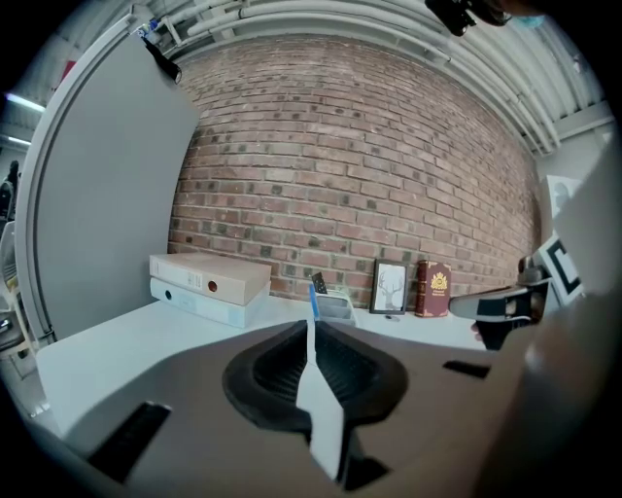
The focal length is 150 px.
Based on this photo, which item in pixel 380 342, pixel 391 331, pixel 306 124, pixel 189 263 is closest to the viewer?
pixel 380 342

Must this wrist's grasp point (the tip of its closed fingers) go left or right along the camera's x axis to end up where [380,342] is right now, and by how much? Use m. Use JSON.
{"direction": "right", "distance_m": 0.029}

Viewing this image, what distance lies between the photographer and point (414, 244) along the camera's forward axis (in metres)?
0.537

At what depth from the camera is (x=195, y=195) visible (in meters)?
0.534

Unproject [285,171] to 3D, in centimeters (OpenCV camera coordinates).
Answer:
(-9.8, -30.1, 52.5)

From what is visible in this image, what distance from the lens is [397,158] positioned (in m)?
0.518

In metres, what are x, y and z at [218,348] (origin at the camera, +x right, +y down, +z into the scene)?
(-0.045, 0.048, 0.056)

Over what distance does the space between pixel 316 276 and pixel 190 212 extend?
617 millimetres

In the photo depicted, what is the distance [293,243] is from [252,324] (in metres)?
0.306

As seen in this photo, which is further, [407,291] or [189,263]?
[407,291]

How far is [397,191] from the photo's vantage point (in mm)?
525

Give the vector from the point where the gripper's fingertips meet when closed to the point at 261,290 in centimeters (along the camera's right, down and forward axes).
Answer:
(-16.2, 7.6, 33.2)

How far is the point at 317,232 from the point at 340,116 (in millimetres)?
538

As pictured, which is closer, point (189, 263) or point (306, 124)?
point (189, 263)

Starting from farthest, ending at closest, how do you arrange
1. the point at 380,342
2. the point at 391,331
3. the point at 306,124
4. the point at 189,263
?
1. the point at 306,124
2. the point at 391,331
3. the point at 189,263
4. the point at 380,342

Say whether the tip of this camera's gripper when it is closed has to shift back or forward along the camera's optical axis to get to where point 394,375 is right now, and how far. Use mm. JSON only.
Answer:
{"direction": "back", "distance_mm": 71}

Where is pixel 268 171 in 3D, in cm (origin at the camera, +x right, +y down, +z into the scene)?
(-16.5, -30.6, 52.6)

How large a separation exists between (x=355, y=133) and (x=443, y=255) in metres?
0.669

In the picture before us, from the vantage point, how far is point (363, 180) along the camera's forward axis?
1.726ft

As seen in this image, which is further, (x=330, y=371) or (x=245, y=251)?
(x=245, y=251)

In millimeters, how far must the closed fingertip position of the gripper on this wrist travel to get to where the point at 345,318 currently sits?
223

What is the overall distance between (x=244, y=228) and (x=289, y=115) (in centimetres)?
53.5

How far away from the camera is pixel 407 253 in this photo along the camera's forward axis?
539 mm

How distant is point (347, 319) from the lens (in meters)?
0.288

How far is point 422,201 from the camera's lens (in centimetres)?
52.7

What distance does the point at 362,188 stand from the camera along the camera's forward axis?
0.526m

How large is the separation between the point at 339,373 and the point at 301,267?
47.5 cm
